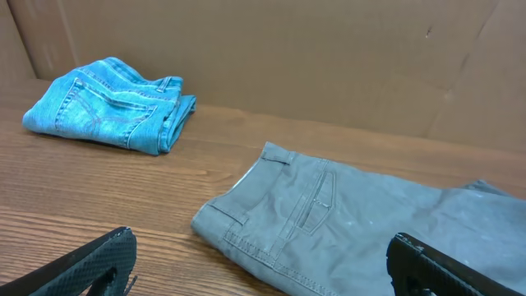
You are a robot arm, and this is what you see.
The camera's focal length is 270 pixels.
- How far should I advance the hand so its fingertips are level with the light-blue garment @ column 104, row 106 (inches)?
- 14.0 inches
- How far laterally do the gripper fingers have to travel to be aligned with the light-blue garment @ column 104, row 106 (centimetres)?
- Left 26.6 centimetres
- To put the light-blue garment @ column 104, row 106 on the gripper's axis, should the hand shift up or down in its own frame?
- Down
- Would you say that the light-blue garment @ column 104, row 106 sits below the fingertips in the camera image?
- No
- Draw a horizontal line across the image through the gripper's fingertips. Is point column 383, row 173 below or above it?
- Above
